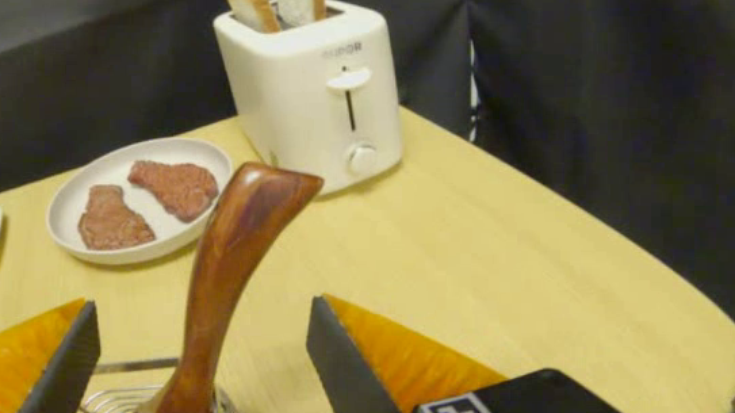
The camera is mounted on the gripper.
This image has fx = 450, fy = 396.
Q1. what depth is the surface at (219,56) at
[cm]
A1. 58.1 cm

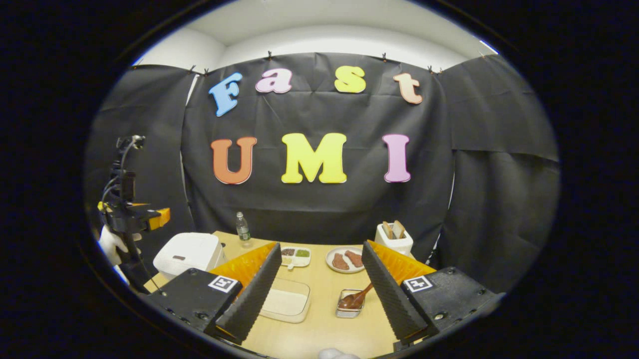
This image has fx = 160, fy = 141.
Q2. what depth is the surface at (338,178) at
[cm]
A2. 85.7 cm

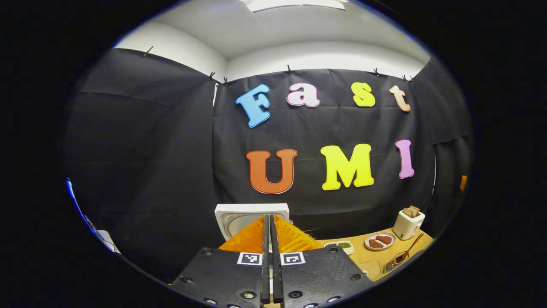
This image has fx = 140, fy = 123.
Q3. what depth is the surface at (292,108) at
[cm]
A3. 81.4 cm

